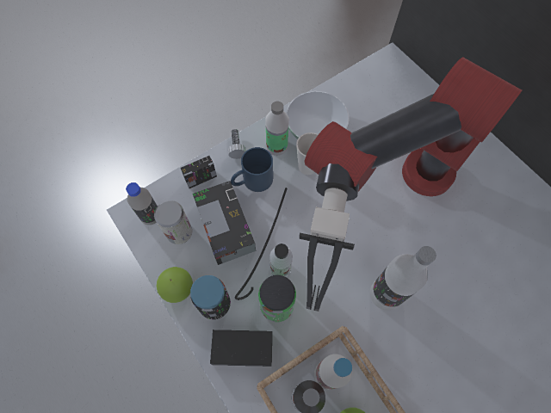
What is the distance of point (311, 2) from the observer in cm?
235.9

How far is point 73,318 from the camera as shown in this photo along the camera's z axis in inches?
65.12

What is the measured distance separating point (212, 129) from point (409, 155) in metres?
1.116

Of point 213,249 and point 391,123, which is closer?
point 391,123

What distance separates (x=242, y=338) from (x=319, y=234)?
13.21 inches

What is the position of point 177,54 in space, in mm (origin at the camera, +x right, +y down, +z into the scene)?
(-499, -775, 2201)

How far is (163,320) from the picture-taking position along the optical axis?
1.653 meters

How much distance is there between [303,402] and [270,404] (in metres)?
0.075

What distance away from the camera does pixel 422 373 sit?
3.093ft

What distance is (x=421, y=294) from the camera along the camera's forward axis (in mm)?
1015

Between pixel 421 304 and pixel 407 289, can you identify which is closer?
pixel 407 289

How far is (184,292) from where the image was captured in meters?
0.958

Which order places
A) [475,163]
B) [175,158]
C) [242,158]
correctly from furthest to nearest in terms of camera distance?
[175,158], [475,163], [242,158]

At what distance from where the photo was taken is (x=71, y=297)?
1688 millimetres

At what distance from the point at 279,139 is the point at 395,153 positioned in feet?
1.296

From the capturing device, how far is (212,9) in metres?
2.332

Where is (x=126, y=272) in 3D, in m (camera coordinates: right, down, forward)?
(-0.596, 0.264, 1.730)
